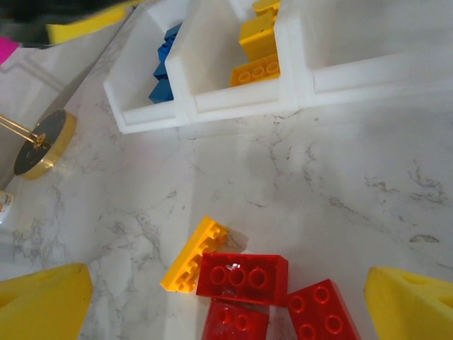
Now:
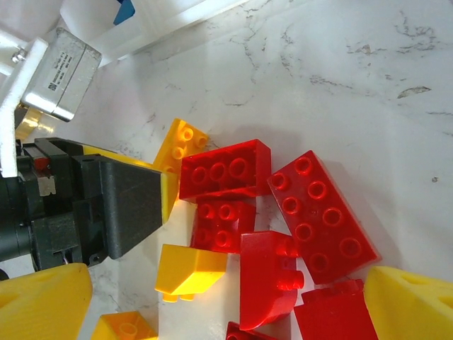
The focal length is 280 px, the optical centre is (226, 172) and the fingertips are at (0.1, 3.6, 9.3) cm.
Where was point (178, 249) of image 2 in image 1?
out of view
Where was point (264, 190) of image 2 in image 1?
[279, 304]
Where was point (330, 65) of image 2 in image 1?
[349, 191]
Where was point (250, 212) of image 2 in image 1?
[263, 322]
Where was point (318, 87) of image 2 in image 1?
[337, 210]
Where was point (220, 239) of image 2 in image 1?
out of view
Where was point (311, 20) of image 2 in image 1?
[333, 142]
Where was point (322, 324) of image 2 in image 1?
out of view
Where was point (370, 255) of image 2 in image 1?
out of view
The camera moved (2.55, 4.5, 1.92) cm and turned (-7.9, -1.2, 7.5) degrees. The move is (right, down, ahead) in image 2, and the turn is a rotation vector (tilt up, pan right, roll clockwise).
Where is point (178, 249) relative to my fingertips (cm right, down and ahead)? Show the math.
Match in image 1: out of view, so can't triangulate
Estimated depth ≈ 17.2 cm
Right of the camera = (x − centre x) × depth ÷ focal length = (178 − 226) × 17.2 ÷ 280 = -2.9 cm
Down from the camera = (y − centre y) × depth ÷ focal length = (249 − 172) × 17.2 ÷ 280 = 4.7 cm
Offset = (right, down, depth) − fingertips = (-2.9, 4.7, 17.2) − (0.1, 3.6, 9.3) = (-3.0, 1.1, 7.9) cm
Would the fingertips close on that exact spot? no
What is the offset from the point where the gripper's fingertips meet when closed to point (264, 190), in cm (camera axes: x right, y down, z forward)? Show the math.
Match in image 1: (279, 304)
Lens distortion: small
Corrected for the turn = (279, 304) rotated by (7.9, 1.2, -7.5) degrees = (296, 252)
Disparity in y = 252 − 190 = 62 px
Pixels from centre = 252 − 172 = 80 px
Depth = (focal length × move down − pixels from centre × move ahead) ÷ disparity = (280 × 4.5 − 80 × 1.92) ÷ 62 = (1260 − 153.6) ÷ 62 = 1106.4 ÷ 62 = 17.8 cm
Right of the camera = (x − centre x) × depth ÷ focal length = (264 − 226) × 17.8 ÷ 280 = 2.4 cm
Down from the camera = (y − centre y) × depth ÷ focal length = (190 − 172) × 17.8 ÷ 280 = 1.1 cm
Offset = (right, down, depth) − fingertips = (2.4, 1.1, 17.8) − (0.1, 3.6, 9.3) = (2.3, -2.5, 8.5) cm
Would the fingertips close on that exact spot? no
